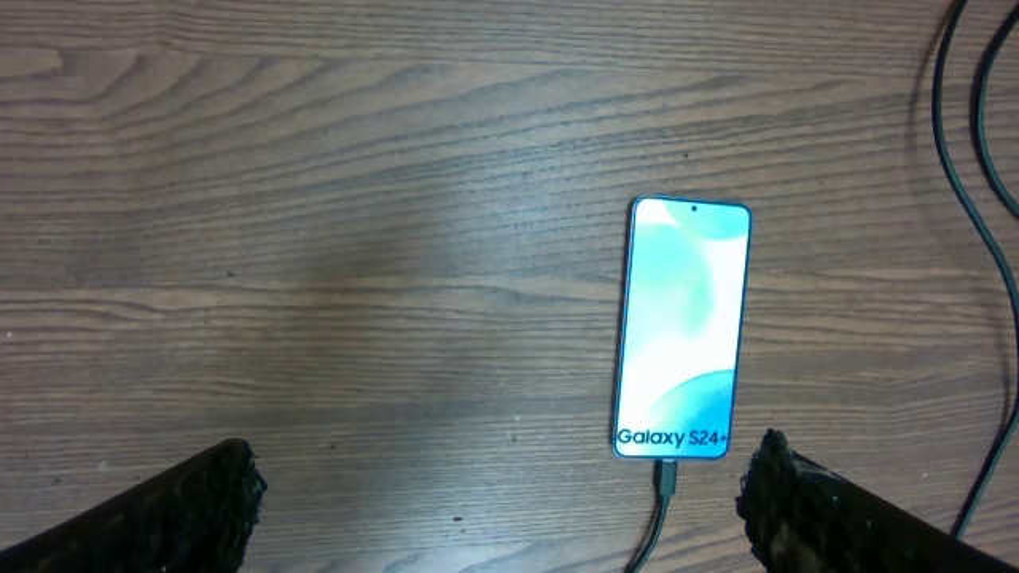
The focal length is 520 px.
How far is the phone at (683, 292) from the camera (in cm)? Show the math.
Physical size ≈ 15.6 cm
Edge pixels: (669, 458), (692, 201)
Apparent size = √((692 − 669)² + (458 − 201)²) = 258 px
Depth = focal length × physical size ÷ apparent size = 520 × 15.6 ÷ 258 = 31.4 cm
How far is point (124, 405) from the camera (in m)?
0.278
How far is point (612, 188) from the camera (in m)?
0.306
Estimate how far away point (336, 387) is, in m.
0.293
